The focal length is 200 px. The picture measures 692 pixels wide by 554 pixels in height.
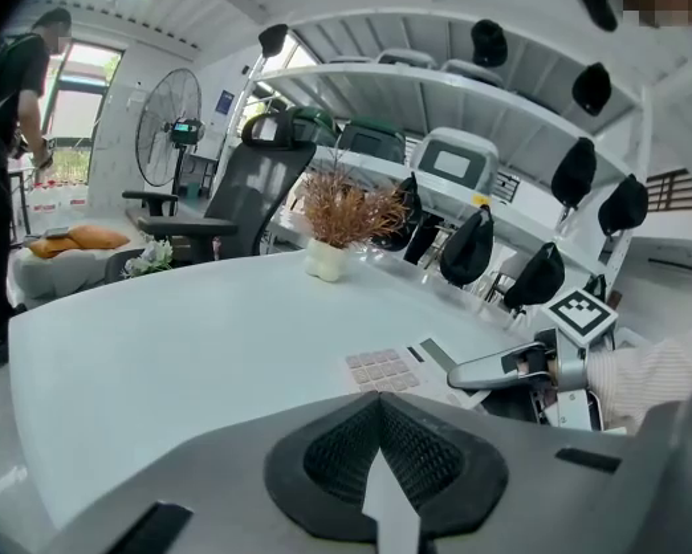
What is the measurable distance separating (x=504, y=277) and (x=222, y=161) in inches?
87.88

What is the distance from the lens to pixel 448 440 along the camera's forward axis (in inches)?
2.08

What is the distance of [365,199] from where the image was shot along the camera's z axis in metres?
0.409

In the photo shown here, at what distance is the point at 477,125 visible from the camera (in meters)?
0.716

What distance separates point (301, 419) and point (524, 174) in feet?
4.906

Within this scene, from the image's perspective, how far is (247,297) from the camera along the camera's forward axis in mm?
290

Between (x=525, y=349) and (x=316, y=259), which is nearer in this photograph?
(x=525, y=349)

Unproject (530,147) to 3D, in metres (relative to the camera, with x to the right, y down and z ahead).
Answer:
(0.824, -0.637, 0.620)

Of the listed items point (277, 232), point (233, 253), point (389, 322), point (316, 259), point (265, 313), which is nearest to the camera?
point (265, 313)

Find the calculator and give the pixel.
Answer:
(391, 369)

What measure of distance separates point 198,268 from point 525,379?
0.486 meters

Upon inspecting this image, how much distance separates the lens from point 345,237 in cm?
43.0

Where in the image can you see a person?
(0,161)

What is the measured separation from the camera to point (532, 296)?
0.454 meters

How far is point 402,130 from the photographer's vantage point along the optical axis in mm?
795

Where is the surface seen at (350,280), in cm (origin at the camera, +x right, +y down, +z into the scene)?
(1.1, 0.8, 51.1)

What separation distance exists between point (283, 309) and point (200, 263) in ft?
1.177

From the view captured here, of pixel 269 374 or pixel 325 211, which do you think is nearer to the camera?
pixel 269 374

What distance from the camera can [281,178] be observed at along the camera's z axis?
0.697 meters
